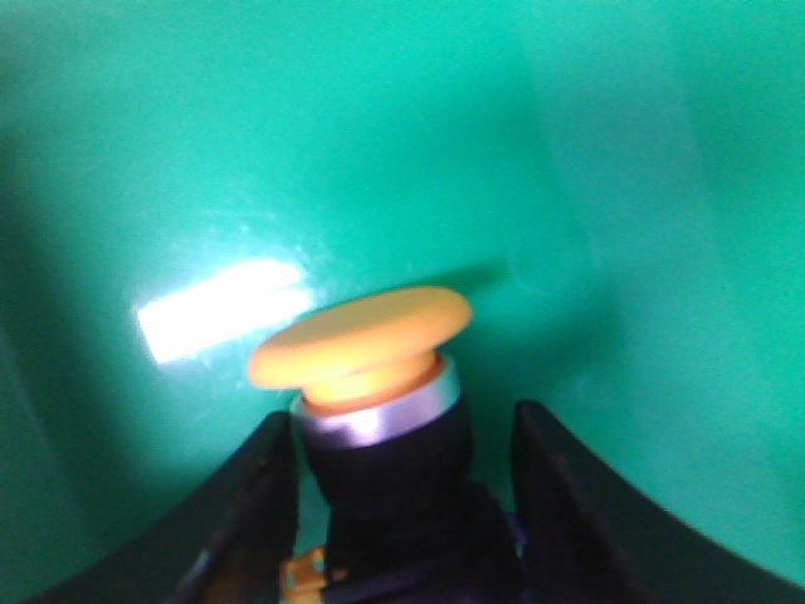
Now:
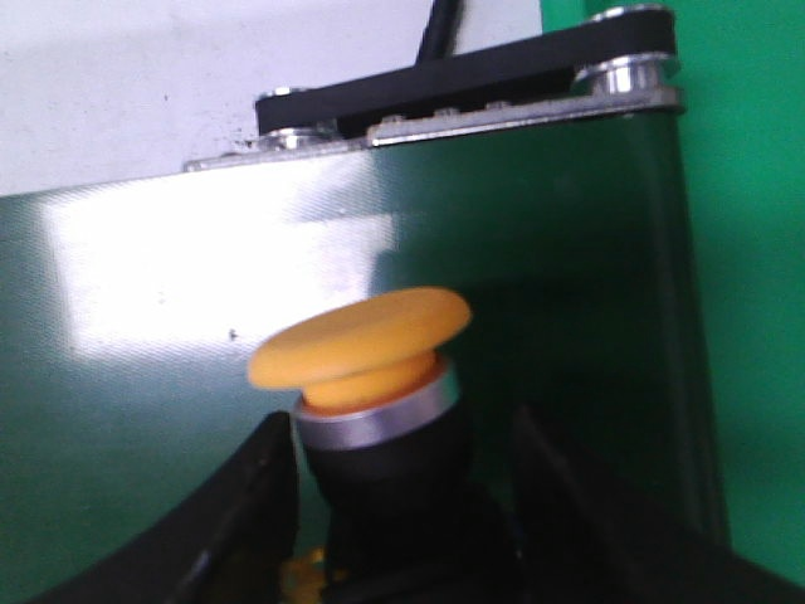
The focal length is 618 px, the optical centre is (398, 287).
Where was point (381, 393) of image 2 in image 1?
moved
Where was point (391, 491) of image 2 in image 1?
moved
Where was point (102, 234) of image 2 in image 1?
out of view
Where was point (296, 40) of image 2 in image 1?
out of view
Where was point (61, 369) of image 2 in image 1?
out of view
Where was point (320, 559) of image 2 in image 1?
on the gripper
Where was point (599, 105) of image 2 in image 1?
out of view
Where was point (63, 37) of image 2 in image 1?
out of view
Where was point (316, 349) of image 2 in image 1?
moved
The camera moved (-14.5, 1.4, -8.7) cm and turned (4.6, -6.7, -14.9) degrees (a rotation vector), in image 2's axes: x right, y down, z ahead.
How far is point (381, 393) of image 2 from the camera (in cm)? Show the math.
Same point in image 1: it moved, so can't triangulate
Depth by eye ~ 9.5 cm
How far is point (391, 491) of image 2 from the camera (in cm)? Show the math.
Same point in image 1: it moved, so can't triangulate
Depth by eye ~ 9.4 cm
